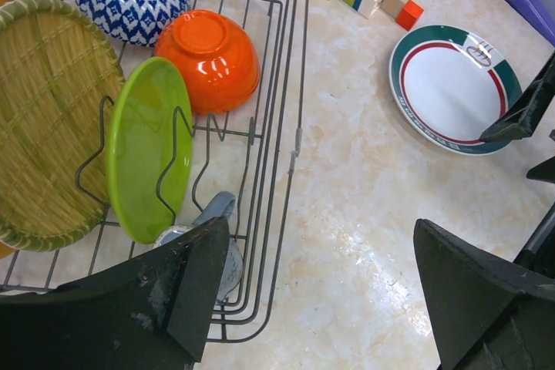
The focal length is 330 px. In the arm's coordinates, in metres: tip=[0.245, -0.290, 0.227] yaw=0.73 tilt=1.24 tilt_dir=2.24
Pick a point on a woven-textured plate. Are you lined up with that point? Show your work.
Woven-textured plate: at (52, 67)
Spot straight below the gripper: (277, 275)
Gap right in the image ≈ -0.179 m
Gap up in the image ≈ 0.127 m
Image right, in the arm's axes = (cos(yaw), sin(yaw)) = (cos(0.73), sin(0.73)) = (0.745, 0.667)
Image up, in the arm's axes = (-sin(yaw), cos(yaw)) = (-0.667, 0.745)
Move = gap right × image right + gap up × image up = -0.179 × (0.745, 0.667) + 0.127 × (-0.667, 0.745) = (-0.218, -0.025) m
New position = tip + move = (0.245, -0.290) + (-0.218, -0.025) = (0.027, -0.315) m
Distance to move = √((-0.218)² + (-0.025)²) = 0.219 m
Lined up (within 0.02 m)? 0.219 ≥ 0.02, so no
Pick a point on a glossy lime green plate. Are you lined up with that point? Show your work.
Glossy lime green plate: at (139, 144)
Spot straight below the gripper: (277, 275)
Gap right in the image ≈ -0.113 m
Gap up in the image ≈ 0.076 m
Image right, in the arm's axes = (cos(yaw), sin(yaw)) = (cos(0.73), sin(0.73)) = (0.745, 0.667)
Image up, in the arm's axes = (-sin(yaw), cos(yaw)) = (-0.667, 0.745)
Move = gap right × image right + gap up × image up = -0.113 × (0.745, 0.667) + 0.076 × (-0.667, 0.745) = (-0.135, -0.019) m
New position = tip + move = (0.245, -0.290) + (-0.135, -0.019) = (0.110, -0.309) m
Distance to move = √((-0.135)² + (-0.019)²) = 0.136 m
Lined up (within 0.02 m)? 0.136 ≥ 0.02, so no
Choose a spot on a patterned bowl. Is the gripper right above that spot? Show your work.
Patterned bowl: at (132, 19)
Spot straight below the gripper: (277, 275)
Gap right in the image ≈ -0.163 m
Gap up in the image ≈ 0.235 m
Image right, in the arm's axes = (cos(yaw), sin(yaw)) = (cos(0.73), sin(0.73)) = (0.745, 0.667)
Image up, in the arm's axes = (-sin(yaw), cos(yaw)) = (-0.667, 0.745)
Move = gap right × image right + gap up × image up = -0.163 × (0.745, 0.667) + 0.235 × (-0.667, 0.745) = (-0.278, 0.066) m
New position = tip + move = (0.245, -0.290) + (-0.278, 0.066) = (-0.033, -0.224) m
Distance to move = √((-0.278)² + 0.066²) = 0.286 m
Lined up (within 0.02 m)? 0.286 ≥ 0.02, so no
